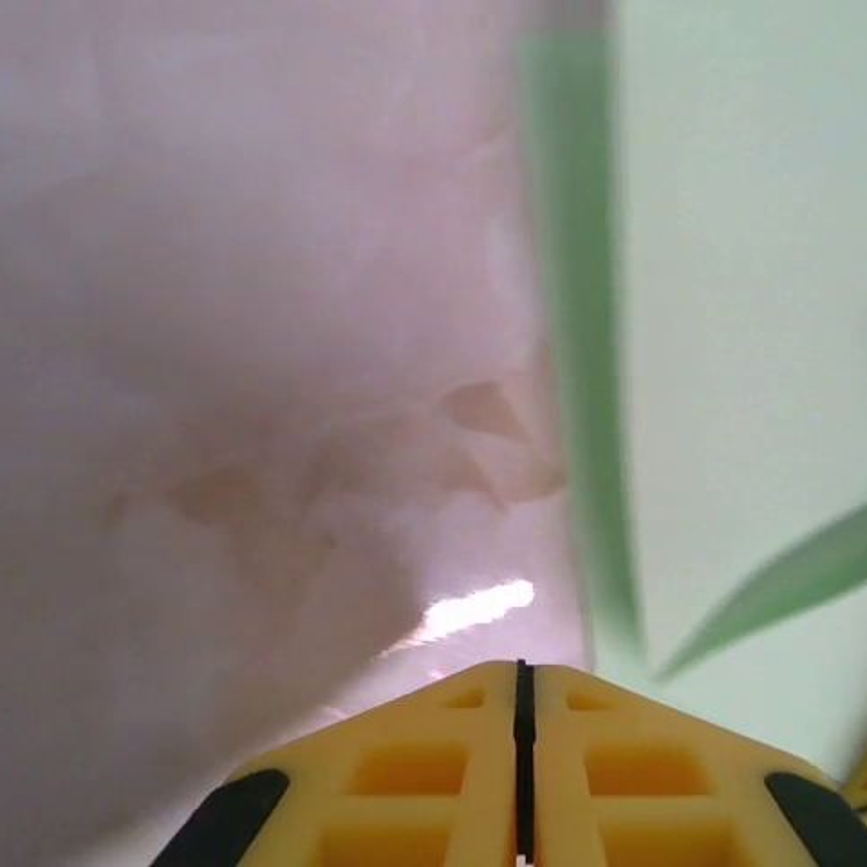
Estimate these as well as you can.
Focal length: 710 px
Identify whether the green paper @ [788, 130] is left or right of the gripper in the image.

right

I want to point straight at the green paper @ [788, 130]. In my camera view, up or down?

up

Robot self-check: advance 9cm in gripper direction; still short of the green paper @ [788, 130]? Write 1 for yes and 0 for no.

0

